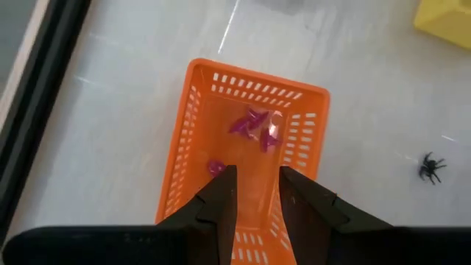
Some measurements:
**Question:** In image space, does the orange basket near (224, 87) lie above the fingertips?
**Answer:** Yes.

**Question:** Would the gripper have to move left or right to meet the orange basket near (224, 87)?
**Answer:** Easy: left.

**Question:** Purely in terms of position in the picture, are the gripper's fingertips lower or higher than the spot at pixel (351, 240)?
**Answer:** In the picture, the gripper's fingertips appear higher than the spot at pixel (351, 240).

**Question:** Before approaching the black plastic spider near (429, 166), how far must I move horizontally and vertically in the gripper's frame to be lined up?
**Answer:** Move 20.2 cm right and 6.7 cm down.

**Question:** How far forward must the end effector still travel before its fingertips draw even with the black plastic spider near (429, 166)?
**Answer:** The black plastic spider near (429, 166): 13.8 cm.

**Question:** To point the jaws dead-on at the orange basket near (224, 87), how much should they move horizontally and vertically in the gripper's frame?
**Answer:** It's 2.2 cm left and 2.3 cm up in the gripper's frame.

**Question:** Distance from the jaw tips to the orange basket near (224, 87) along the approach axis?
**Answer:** Still 11.6 cm.

